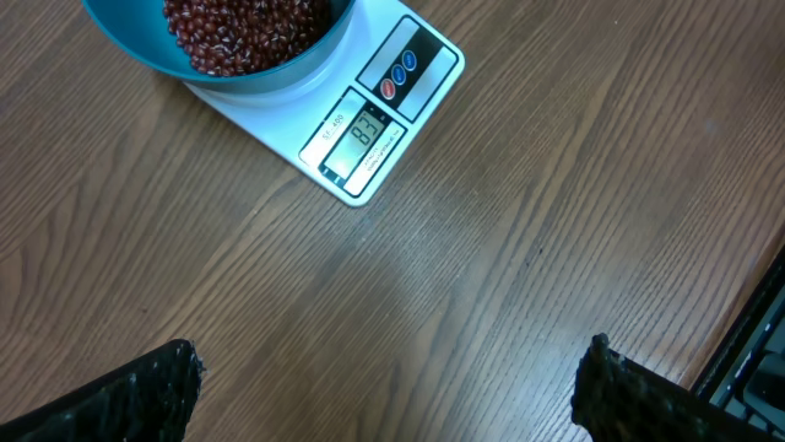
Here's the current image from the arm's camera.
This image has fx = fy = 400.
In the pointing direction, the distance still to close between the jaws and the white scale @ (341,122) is 0.23 meters.
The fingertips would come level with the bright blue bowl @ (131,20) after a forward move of 0.20 meters.
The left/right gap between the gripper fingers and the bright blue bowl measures 0.16 meters to the left.
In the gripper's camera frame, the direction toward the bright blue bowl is up.
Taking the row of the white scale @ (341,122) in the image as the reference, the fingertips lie below it.
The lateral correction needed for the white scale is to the left.
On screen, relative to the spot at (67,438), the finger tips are higher.
